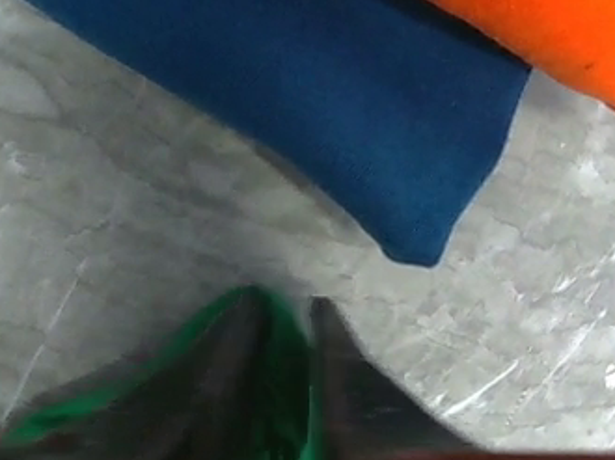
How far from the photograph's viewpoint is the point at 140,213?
0.142 metres

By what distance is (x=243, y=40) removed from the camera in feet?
0.347

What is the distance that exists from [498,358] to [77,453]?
0.433 feet

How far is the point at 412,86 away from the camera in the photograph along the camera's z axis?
11.8 cm

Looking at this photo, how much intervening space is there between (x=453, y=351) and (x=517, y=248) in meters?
0.029

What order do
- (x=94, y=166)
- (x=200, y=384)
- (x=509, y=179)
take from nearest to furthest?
1. (x=200, y=384)
2. (x=94, y=166)
3. (x=509, y=179)

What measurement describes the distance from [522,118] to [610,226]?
0.133 ft

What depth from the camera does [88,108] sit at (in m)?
0.134

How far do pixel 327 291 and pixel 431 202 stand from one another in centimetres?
4.5

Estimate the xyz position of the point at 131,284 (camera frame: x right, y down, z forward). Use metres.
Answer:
(-0.035, 0.011, 0.145)

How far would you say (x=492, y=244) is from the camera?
0.173 metres

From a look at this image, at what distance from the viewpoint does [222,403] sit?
93 mm

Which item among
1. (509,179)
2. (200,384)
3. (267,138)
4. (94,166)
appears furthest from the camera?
(509,179)

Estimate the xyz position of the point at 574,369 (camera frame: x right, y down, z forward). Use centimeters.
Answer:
(7.1, 3.7, 19.2)

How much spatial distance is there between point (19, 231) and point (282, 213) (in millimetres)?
51

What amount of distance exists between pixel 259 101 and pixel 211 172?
37mm

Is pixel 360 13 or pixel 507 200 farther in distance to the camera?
pixel 507 200

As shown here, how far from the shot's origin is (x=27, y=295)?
0.139 m

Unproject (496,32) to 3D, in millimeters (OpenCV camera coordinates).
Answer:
(29, -30, 110)

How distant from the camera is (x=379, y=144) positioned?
0.384 ft

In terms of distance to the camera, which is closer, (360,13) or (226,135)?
(360,13)

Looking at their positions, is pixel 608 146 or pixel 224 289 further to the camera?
pixel 608 146

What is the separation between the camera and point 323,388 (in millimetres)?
95
